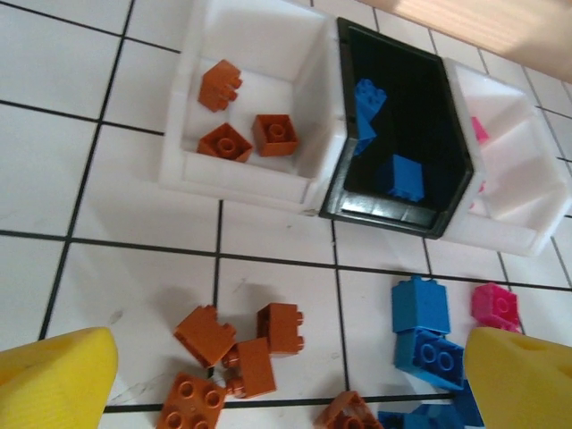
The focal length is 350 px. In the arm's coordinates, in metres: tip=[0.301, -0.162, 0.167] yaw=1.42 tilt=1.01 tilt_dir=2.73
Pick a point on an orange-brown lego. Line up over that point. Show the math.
Orange-brown lego: at (209, 340)
Where the gripper would land: (197, 379)
Gap right in the picture: about 0.003 m
Gap up in the picture: about 0.021 m
Picture right, in the arm's axes = (cos(yaw), sin(yaw)) = (cos(1.42), sin(1.42)) = (0.150, 0.989)
Picture up, in the arm's axes = (-sin(yaw), cos(yaw)) = (-0.989, 0.150)
Move = gap right * picture right + gap up * picture up = 0.003 * (0.150, 0.989) + 0.021 * (-0.989, 0.150) = (-0.020, 0.006) m
Goal = tip + move = (0.301, -0.162) + (-0.020, 0.006) = (0.281, -0.156) m
Length of the move = sqrt((-0.020)^2 + 0.006^2) = 0.021 m
Lined up already (within 0.02 m)? 0.021 >= 0.02, so no
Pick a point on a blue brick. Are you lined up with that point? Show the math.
Blue brick: at (420, 306)
Where the gripper would land: (197, 379)
Gap right in the picture: about 0.161 m
Gap up in the picture: about 0.056 m
Picture right, in the arm's axes = (cos(yaw), sin(yaw)) = (cos(1.42), sin(1.42)) = (0.150, 0.989)
Picture up, in the arm's axes = (-sin(yaw), cos(yaw)) = (-0.989, 0.150)
Move = gap right * picture right + gap up * picture up = 0.161 * (0.150, 0.989) + 0.056 * (-0.989, 0.150) = (-0.031, 0.168) m
Goal = tip + move = (0.301, -0.162) + (-0.031, 0.168) = (0.270, 0.006) m
Length of the move = sqrt((-0.031)^2 + 0.168^2) = 0.171 m
Lined up (within 0.02 m)? 0.171 >= 0.02, so no
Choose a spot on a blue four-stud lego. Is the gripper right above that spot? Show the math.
Blue four-stud lego: at (399, 176)
Where the gripper would land: (197, 379)
Gap right in the picture: about 0.158 m
Gap up in the picture: about 0.173 m
Picture right, in the arm's axes = (cos(yaw), sin(yaw)) = (cos(1.42), sin(1.42)) = (0.150, 0.989)
Picture up, in the arm's axes = (-sin(yaw), cos(yaw)) = (-0.989, 0.150)
Move = gap right * picture right + gap up * picture up = 0.158 * (0.150, 0.989) + 0.173 * (-0.989, 0.150) = (-0.147, 0.182) m
Goal = tip + move = (0.301, -0.162) + (-0.147, 0.182) = (0.154, 0.020) m
Length of the move = sqrt((-0.147)^2 + 0.182^2) = 0.234 m
Lined up (within 0.02 m)? 0.234 >= 0.02, so no
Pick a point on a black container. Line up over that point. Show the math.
Black container: at (416, 125)
Where the gripper would land: (197, 379)
Gap right in the picture: about 0.186 m
Gap up in the picture: about 0.240 m
Picture right, in the arm's axes = (cos(yaw), sin(yaw)) = (cos(1.42), sin(1.42)) = (0.150, 0.989)
Picture up, in the arm's axes = (-sin(yaw), cos(yaw)) = (-0.989, 0.150)
Move = gap right * picture right + gap up * picture up = 0.186 * (0.150, 0.989) + 0.240 * (-0.989, 0.150) = (-0.209, 0.220) m
Goal = tip + move = (0.301, -0.162) + (-0.209, 0.220) = (0.092, 0.058) m
Length of the move = sqrt((-0.209)^2 + 0.220^2) = 0.303 m
Lined up already (within 0.02 m)? 0.303 >= 0.02, so no
